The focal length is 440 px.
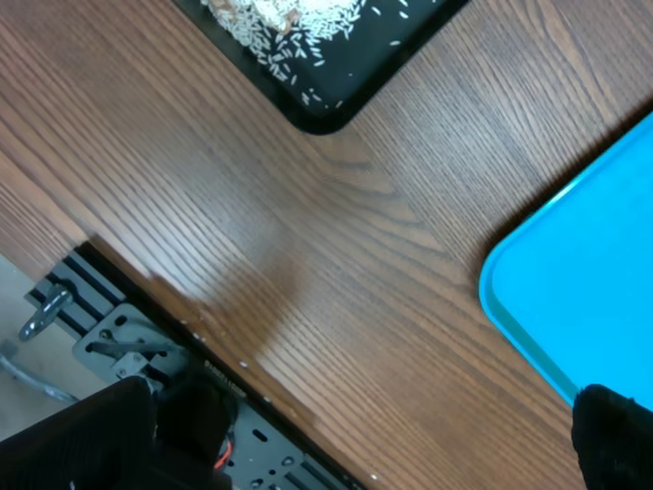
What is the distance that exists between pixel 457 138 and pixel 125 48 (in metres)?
0.241

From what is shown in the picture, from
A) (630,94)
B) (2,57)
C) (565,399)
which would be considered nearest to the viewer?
(630,94)

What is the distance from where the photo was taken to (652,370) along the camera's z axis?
1.199 ft

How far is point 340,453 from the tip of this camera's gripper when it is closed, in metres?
0.363

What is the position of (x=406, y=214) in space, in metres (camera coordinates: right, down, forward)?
(0.062, -0.024, 0.339)

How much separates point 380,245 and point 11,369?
1544 mm

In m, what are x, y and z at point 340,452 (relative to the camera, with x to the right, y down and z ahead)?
(0.014, 0.197, 0.418)

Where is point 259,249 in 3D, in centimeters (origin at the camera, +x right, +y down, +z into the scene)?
(-5.2, 0.4, 35.7)

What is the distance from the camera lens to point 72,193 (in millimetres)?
353

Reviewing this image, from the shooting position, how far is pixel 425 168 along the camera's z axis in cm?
32.7

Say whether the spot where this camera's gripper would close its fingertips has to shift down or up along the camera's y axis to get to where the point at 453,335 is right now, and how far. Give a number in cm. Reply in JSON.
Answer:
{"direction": "down", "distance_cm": 4.4}

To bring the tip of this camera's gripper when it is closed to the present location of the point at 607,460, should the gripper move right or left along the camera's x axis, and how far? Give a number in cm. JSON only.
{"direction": "right", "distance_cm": 4.6}

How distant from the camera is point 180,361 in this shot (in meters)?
0.354

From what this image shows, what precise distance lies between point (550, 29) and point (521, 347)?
0.245m

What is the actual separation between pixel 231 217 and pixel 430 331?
0.188 m

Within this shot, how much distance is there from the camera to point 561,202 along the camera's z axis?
32.2 centimetres

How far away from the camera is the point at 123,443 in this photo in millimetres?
88

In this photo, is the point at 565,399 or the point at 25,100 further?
the point at 565,399

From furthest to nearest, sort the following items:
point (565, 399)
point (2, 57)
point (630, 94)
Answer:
1. point (565, 399)
2. point (2, 57)
3. point (630, 94)

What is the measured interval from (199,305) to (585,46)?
35.3cm

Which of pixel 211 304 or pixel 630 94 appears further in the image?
pixel 211 304

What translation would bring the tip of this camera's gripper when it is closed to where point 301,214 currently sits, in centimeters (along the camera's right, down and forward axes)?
(-2.7, -5.8, 25.1)

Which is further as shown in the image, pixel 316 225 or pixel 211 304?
pixel 211 304

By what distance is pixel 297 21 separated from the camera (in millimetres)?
296

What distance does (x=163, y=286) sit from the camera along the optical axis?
1.226 ft

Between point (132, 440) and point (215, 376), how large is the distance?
0.281 meters

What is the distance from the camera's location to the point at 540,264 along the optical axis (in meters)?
0.341
